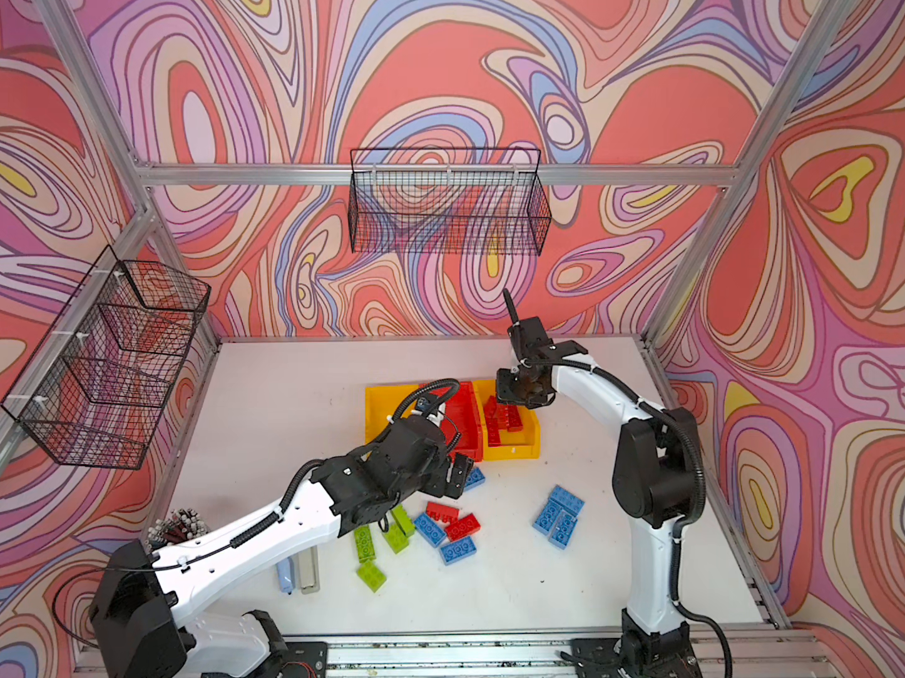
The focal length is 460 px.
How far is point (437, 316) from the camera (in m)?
1.245
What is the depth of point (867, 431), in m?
0.676
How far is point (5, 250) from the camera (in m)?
0.641
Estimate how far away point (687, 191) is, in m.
0.985
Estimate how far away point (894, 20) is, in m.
0.651
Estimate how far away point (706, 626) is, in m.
0.684
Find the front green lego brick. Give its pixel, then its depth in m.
(375, 578), 0.832 m
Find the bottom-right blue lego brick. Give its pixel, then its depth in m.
(562, 532), 0.883 m
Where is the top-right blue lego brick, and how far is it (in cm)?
(562, 499), 92.6 cm
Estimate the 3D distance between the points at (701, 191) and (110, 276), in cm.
118.4
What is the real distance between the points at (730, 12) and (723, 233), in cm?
41.1
